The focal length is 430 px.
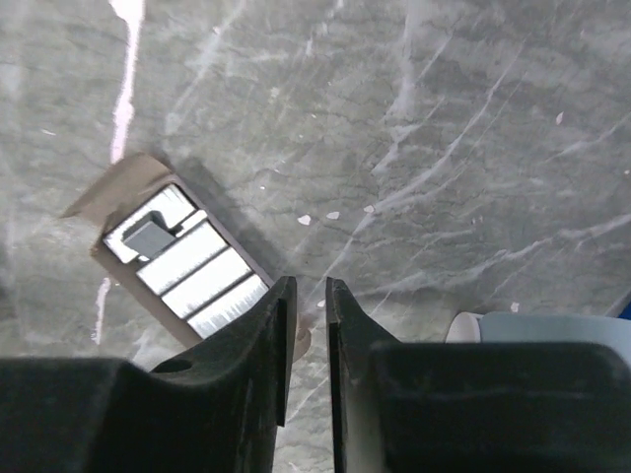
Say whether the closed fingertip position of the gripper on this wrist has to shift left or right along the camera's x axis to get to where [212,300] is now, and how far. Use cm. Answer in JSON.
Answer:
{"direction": "left", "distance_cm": 3.8}

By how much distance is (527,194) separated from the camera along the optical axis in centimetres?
15.7

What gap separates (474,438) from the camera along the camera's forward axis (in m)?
0.030

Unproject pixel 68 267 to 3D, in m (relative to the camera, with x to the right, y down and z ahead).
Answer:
(-0.095, 0.012, 0.166)

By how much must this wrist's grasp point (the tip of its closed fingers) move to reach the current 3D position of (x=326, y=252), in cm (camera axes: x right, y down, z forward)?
(0.6, -1.2, 1.5)

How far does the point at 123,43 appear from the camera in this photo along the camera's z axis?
5.52 inches

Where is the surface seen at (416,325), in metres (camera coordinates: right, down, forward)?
(0.042, 0.037, 0.175)

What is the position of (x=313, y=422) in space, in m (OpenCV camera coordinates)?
(-0.001, 0.083, 0.191)

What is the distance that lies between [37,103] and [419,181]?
13.5 centimetres

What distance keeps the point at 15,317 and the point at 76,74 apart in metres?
0.100

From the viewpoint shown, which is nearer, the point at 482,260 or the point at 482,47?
the point at 482,47

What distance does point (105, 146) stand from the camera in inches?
5.95

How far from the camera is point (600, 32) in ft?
0.456

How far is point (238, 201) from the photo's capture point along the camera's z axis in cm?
15.7

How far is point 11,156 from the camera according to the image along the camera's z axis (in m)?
0.152

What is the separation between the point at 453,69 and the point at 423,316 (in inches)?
3.73

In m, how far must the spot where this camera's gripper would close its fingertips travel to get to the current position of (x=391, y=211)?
0.042

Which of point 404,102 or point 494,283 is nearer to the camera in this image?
point 404,102

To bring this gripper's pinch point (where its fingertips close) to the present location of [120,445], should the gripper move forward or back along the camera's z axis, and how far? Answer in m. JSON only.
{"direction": "back", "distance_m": 0.110}

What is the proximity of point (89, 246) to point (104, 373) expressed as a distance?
0.467ft

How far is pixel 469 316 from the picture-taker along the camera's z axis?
16.0 cm

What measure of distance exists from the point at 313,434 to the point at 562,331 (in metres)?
0.123

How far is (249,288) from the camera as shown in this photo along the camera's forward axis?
16.4cm

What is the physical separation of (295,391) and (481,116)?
13.4 cm

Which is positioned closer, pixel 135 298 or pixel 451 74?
pixel 451 74
